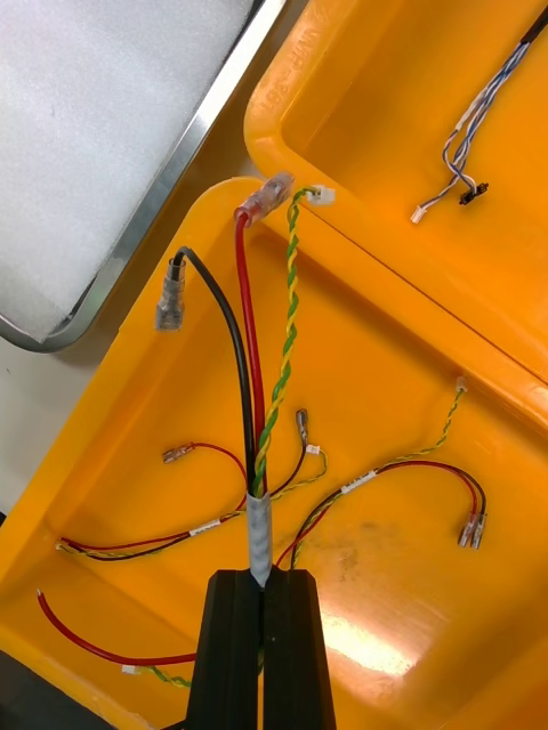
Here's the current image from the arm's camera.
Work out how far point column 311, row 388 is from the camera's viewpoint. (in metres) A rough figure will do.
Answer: 0.27 metres
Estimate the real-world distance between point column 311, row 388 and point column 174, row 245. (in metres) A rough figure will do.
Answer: 0.12 metres
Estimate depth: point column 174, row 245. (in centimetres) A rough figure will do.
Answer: 20 centimetres
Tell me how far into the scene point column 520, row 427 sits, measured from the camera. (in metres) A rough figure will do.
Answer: 0.26 metres
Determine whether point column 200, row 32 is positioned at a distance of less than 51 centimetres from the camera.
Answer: Yes
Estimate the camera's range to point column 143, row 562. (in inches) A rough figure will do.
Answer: 12 inches
